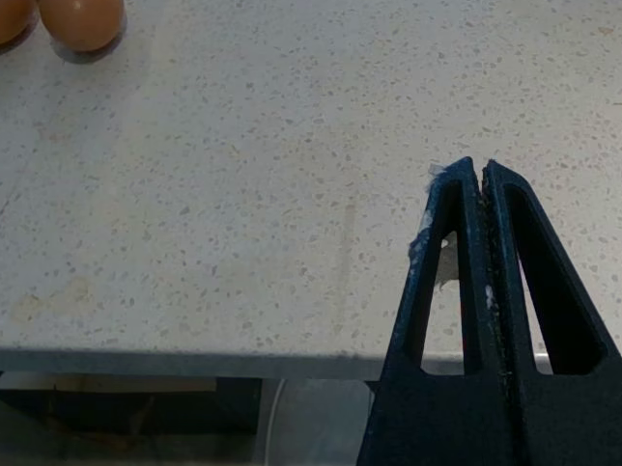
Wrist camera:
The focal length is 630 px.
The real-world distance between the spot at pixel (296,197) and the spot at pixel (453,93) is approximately 4.4 inches.
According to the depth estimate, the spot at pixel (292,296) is 12.0 inches from the camera.
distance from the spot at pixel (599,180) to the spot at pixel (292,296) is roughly 6.7 inches
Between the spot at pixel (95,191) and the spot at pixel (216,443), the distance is 35.0 inches.
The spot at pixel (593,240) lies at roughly 11.5 inches from the camera.
